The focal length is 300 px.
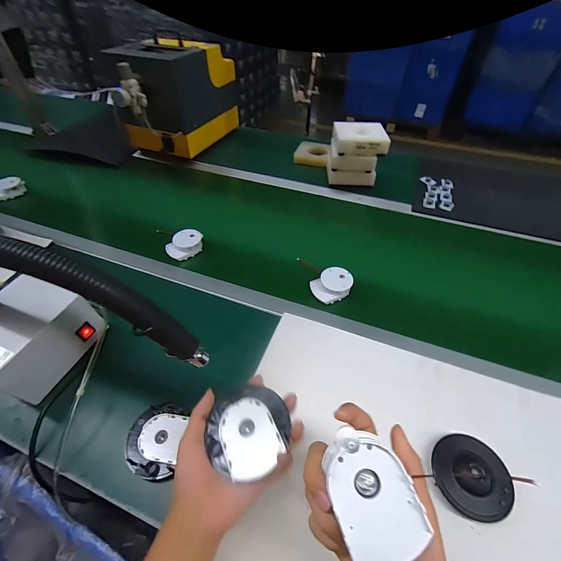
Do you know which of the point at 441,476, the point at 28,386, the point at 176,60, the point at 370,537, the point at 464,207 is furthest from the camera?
the point at 464,207

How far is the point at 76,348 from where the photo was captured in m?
0.50

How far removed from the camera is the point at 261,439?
322 millimetres

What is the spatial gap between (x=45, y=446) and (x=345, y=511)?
0.46 meters

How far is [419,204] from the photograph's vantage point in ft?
2.68

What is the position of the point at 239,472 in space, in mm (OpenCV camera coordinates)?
(-41, 196, 305)

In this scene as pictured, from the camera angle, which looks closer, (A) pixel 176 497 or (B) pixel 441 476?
(A) pixel 176 497

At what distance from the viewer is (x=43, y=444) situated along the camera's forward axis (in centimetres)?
43.7

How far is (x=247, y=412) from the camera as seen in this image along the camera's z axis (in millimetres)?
343

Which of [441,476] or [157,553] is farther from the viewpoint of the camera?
[441,476]

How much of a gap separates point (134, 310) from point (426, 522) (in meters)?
0.30

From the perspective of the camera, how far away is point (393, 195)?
847 millimetres

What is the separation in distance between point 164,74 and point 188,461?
2.996 feet

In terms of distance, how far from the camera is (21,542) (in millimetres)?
554

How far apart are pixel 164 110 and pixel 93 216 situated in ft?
1.93

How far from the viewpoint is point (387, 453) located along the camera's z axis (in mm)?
225

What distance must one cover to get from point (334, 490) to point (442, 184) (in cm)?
91.9

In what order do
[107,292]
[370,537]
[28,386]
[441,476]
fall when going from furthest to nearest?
[28,386] > [441,476] > [107,292] > [370,537]

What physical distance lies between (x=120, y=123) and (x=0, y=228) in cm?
48.2

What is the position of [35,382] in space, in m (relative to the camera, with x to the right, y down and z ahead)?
(-0.376, 0.156, 0.456)

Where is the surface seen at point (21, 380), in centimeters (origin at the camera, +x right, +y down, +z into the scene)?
(-37.9, 14.6, 43.6)

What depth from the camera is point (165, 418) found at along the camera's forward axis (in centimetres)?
43.8

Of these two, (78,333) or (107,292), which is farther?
(78,333)
